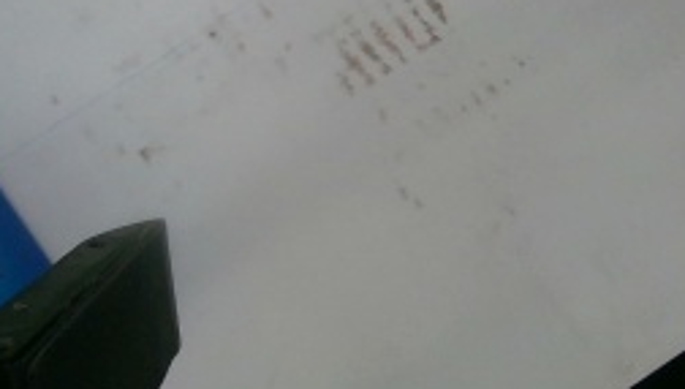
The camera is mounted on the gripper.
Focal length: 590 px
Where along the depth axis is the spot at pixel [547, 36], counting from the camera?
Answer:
about 0.328 m
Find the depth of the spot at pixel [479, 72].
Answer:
about 0.328 m
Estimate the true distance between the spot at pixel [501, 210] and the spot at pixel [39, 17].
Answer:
about 0.277 m
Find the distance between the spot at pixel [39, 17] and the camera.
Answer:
about 0.333 m
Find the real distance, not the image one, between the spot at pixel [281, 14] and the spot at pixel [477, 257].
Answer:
about 0.173 m
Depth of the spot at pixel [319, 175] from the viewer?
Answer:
about 0.327 m
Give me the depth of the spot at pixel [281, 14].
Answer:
about 0.330 m
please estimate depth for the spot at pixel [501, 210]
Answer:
about 0.326 m
